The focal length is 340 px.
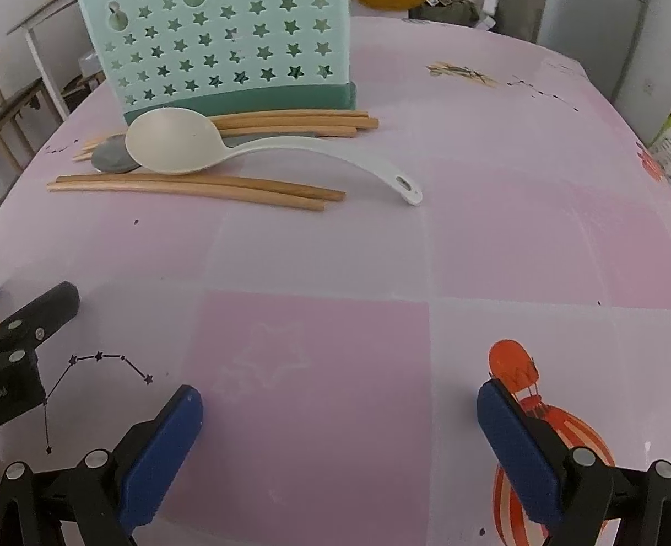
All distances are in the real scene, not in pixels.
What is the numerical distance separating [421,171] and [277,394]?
13.6cm

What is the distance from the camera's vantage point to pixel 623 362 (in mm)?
109

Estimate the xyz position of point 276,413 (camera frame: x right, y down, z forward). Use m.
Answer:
(-0.021, 0.048, 0.109)

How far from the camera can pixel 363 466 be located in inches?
3.85

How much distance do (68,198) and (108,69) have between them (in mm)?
99

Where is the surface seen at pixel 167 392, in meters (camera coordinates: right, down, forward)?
(-0.065, 0.045, 0.113)

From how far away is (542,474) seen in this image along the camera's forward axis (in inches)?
2.26

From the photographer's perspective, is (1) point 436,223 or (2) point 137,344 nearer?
(2) point 137,344

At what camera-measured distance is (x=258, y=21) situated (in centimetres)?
15.3

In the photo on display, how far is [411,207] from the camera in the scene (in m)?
0.161

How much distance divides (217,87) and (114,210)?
103 millimetres

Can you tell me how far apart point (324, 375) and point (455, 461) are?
0.184 feet

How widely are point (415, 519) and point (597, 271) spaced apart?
0.476 feet

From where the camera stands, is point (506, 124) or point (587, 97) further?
point (587, 97)

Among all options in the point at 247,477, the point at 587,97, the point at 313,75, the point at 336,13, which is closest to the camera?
the point at 247,477

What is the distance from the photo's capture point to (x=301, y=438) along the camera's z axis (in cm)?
10.4

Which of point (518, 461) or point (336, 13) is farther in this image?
point (336, 13)

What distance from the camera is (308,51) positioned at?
0.171m

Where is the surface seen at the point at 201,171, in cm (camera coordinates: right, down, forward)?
(-7.9, -6.0, 18.3)

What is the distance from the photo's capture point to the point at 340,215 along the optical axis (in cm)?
16.0

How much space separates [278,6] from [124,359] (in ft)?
0.647

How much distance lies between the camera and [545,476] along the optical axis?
0.056 m

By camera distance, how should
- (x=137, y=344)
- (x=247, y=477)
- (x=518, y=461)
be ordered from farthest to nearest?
(x=137, y=344) > (x=247, y=477) > (x=518, y=461)
